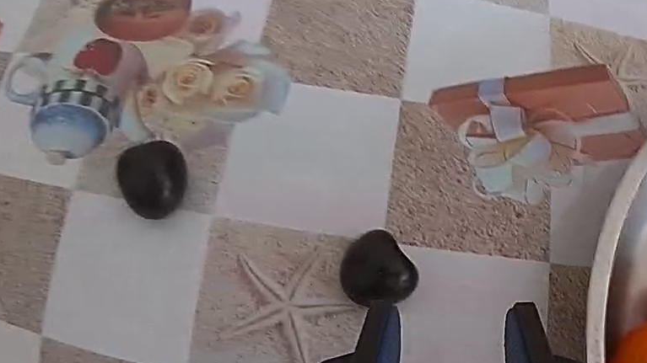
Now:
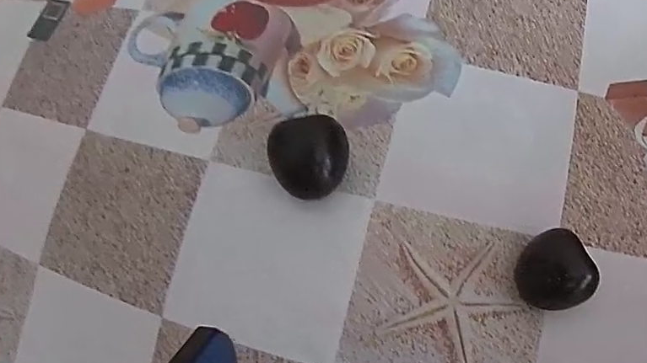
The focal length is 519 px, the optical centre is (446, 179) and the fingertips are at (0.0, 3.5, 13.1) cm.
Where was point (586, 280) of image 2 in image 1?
[404, 277]
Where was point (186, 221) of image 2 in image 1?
[56, 247]
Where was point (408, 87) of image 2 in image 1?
[241, 108]
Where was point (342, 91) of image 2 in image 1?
[184, 117]
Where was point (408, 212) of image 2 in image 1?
[242, 225]
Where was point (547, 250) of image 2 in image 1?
[365, 252]
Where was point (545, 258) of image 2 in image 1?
[364, 260]
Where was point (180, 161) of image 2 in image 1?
[50, 191]
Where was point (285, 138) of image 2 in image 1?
[129, 165]
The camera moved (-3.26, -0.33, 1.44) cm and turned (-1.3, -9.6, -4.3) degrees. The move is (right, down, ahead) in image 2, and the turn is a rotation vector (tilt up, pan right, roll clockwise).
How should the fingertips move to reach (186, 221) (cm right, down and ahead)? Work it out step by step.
Same point in image 1: (56, 247)
Lens distortion: too large to triangulate
Depth by eye ~ 17.4 cm
Right of the camera ~ -9.6 cm
Down from the camera ~ 1.6 cm
From the fingertips = (right, down, depth) - fingertips = (-9.6, 1.6, 17.4) - (0.0, 3.5, 13.1) = (-9.6, -1.9, 4.3) cm
Would the fingertips close on that exact spot? no
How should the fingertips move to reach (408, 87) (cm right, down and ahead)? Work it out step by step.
Same point in image 1: (241, 108)
Lens distortion: too large to triangulate
Depth by eye ~ 19.5 cm
Right of the camera = (x - centre x) * depth / focal length = (408 - 446) * 19.5 / 519 = -1.4 cm
Down from the camera = (y - centre y) * depth / focal length = (87 - 179) * 19.5 / 519 = -3.5 cm
From the fingertips = (right, down, depth) - fingertips = (-1.4, -3.5, 19.5) - (0.0, 3.5, 13.1) = (-1.4, -7.0, 6.4) cm
Would the fingertips close on that exact spot? no
